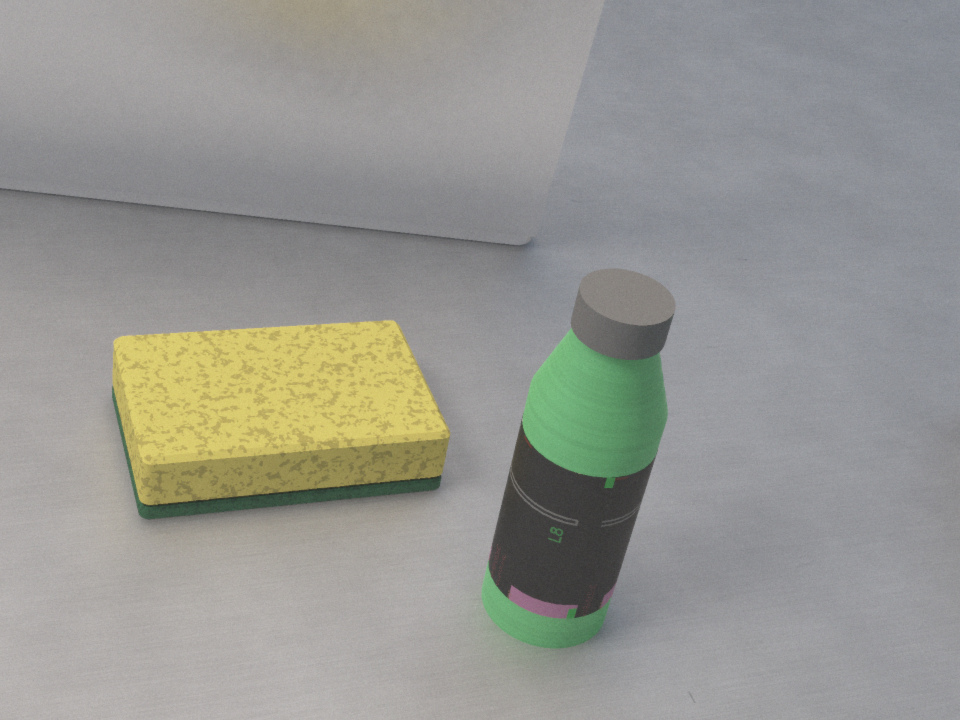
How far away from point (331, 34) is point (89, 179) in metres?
0.140

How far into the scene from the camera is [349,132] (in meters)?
0.664

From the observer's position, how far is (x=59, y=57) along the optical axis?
629 mm

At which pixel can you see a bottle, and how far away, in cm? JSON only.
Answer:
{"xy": [581, 464], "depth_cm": 46.8}

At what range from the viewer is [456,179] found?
68.7 cm

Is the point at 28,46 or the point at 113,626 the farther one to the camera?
the point at 28,46

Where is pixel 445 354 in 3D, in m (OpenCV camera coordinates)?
(-0.015, -0.002, 0.643)

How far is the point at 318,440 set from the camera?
53.9 centimetres

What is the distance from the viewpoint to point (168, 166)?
67.7 centimetres

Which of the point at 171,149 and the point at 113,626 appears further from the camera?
the point at 171,149

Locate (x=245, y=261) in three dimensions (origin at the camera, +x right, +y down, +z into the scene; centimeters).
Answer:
(-10.5, -4.4, 67.3)

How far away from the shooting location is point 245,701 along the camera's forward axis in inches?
18.74

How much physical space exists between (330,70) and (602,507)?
10.03 inches

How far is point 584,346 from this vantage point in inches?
18.03

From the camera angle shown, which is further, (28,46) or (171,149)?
(171,149)

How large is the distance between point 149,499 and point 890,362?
354 millimetres

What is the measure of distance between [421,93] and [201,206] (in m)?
0.122

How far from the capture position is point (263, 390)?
1.825 feet
